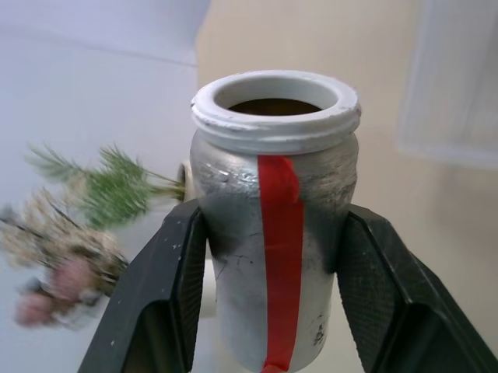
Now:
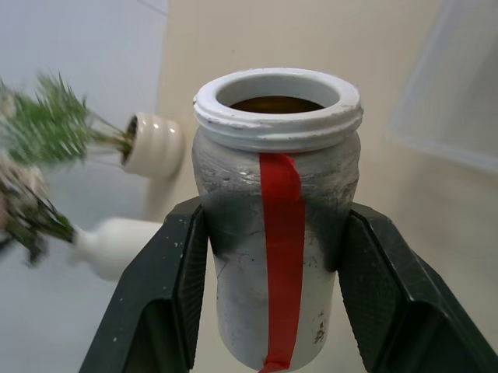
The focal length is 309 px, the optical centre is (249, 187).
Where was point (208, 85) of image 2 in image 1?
on the gripper
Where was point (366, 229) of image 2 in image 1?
on the gripper
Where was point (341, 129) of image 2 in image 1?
on the gripper
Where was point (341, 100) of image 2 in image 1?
on the gripper
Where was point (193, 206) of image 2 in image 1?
on the gripper
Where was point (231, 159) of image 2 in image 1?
moved
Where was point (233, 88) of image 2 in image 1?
on the gripper
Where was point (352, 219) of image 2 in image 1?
on the gripper
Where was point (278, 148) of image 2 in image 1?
moved
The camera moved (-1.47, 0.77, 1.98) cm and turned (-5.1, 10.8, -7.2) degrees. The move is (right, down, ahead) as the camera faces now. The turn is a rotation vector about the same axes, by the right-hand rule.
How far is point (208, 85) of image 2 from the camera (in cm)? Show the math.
In image 1: it moves with the camera, so can't triangulate
Estimated depth ~ 7.9 cm
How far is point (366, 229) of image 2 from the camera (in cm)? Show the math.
In image 1: it moves with the camera, so can't triangulate
Estimated depth ~ 7.3 cm
